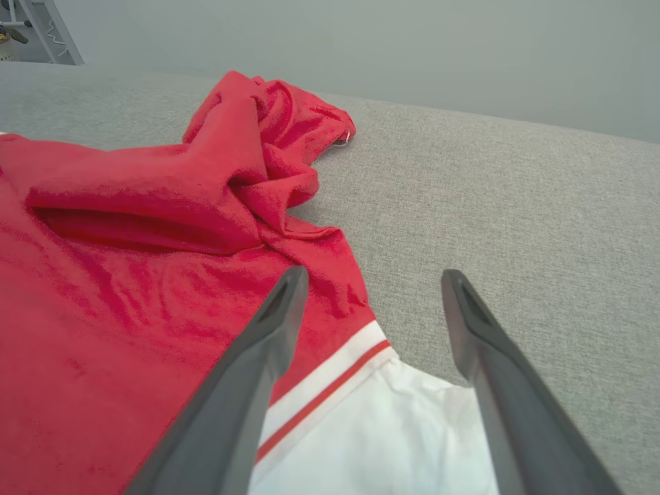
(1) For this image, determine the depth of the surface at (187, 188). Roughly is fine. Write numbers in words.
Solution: sixteen centimetres
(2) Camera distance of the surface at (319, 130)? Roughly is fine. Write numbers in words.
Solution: twenty-five centimetres
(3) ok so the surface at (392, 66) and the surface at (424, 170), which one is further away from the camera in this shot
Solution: the surface at (392, 66)
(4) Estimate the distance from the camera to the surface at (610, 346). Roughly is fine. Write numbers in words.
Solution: fifteen centimetres
